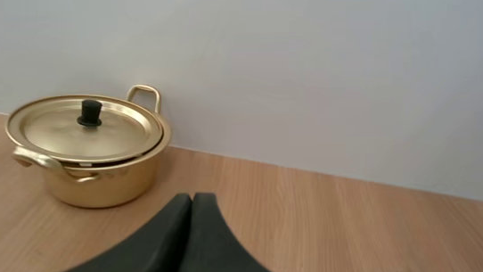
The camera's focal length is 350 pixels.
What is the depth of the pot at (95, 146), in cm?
35.5
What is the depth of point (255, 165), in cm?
51.1
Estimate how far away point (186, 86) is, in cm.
48.7
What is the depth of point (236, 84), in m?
0.476
